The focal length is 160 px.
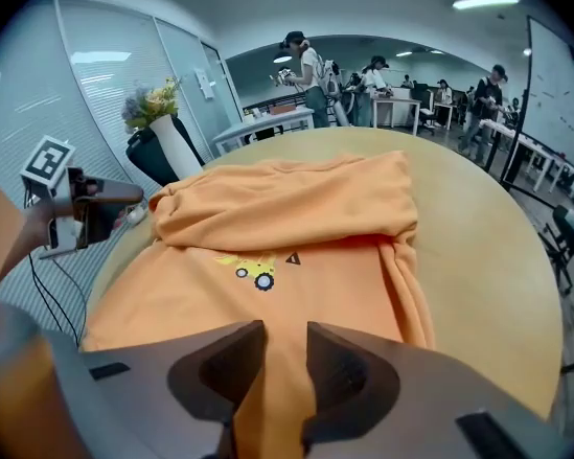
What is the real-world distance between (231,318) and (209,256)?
2.74 inches

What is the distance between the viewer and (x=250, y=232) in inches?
6.09

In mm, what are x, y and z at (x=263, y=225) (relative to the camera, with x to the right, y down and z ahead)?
(-23, -4, 156)

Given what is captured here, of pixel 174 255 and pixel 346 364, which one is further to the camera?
pixel 174 255

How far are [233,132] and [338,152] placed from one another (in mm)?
1372

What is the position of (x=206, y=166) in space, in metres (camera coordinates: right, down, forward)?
(-0.326, -0.261, 0.587)

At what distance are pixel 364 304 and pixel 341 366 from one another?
48 millimetres

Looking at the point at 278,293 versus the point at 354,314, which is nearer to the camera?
the point at 354,314

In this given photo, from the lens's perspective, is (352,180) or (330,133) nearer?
(352,180)

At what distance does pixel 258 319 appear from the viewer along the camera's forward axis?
115mm

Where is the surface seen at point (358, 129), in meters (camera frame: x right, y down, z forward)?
(0.251, -0.363, 0.492)

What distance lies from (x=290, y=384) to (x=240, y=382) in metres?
0.037

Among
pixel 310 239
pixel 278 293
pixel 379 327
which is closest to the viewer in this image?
pixel 379 327

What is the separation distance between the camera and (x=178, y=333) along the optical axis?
0.110 meters

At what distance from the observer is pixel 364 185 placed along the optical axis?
5.93 inches

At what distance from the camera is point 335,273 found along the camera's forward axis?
0.392ft

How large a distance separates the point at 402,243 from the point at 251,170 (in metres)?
0.273

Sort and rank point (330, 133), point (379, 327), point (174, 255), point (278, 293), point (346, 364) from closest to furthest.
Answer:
point (346, 364) < point (379, 327) < point (278, 293) < point (174, 255) < point (330, 133)

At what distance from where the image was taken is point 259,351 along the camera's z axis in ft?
0.307

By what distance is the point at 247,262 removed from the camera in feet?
0.481

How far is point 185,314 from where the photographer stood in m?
0.121

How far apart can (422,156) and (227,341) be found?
0.435 metres

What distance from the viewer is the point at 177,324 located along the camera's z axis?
0.115 metres
